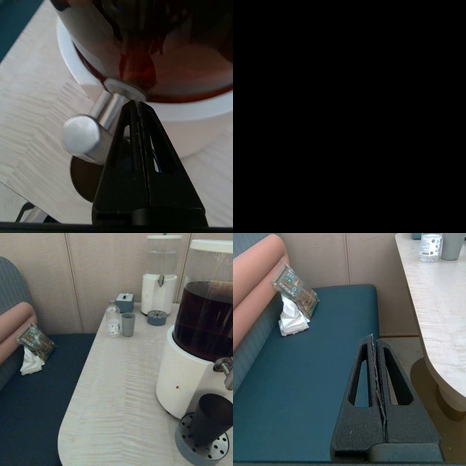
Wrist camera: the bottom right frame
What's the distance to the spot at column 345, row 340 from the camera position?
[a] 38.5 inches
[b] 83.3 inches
[a]

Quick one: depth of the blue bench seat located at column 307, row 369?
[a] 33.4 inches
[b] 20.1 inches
[a]

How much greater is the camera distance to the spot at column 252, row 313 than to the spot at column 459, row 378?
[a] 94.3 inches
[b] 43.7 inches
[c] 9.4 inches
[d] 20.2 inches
[d]

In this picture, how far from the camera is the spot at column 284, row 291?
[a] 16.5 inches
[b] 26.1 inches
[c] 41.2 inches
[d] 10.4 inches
[c]

